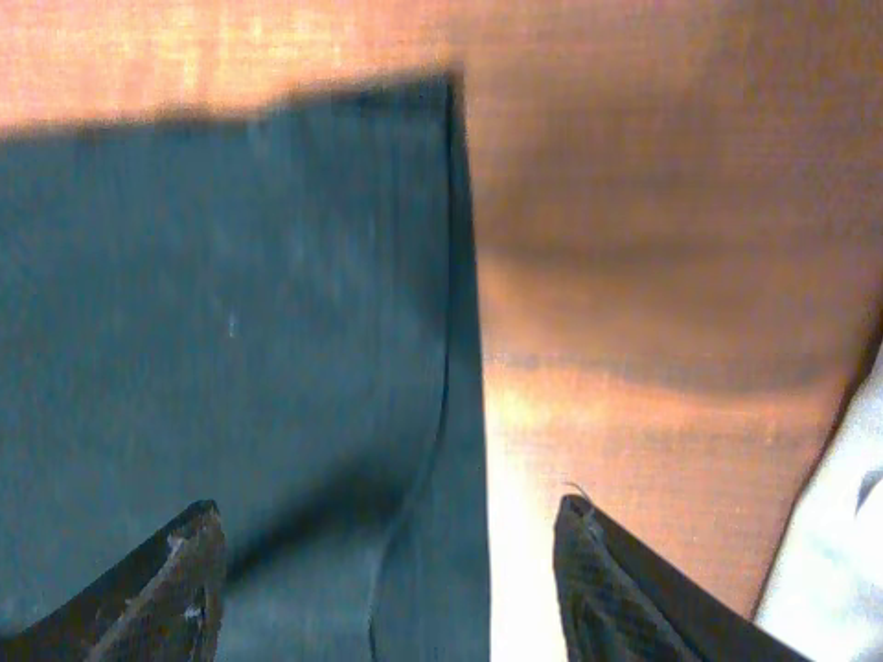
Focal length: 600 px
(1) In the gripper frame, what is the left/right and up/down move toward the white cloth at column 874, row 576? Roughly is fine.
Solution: Move 12 cm right and 4 cm down to align with the white cloth at column 874, row 576.
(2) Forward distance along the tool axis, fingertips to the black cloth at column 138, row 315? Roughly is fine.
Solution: Something like 9 cm.
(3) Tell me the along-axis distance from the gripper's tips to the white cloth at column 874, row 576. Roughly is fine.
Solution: Looks like 3 cm.
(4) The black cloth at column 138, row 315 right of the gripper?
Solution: Nope
